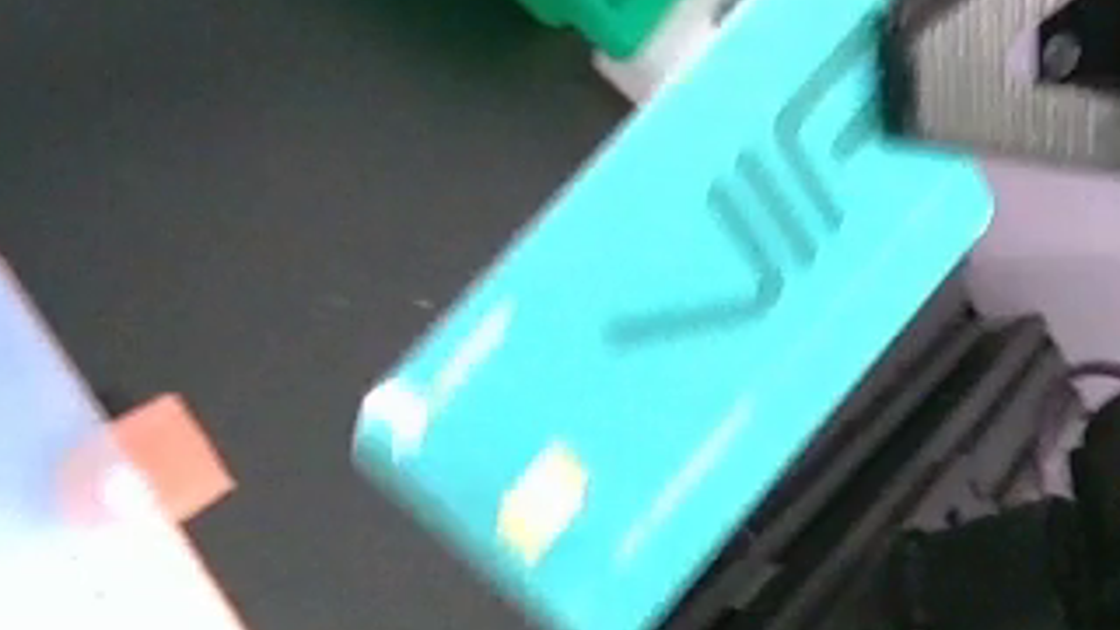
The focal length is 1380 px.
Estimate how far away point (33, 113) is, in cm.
27.8
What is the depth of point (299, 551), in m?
0.296
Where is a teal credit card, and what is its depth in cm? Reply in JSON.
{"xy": [586, 428], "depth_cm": 16.5}
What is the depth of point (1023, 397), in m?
0.685
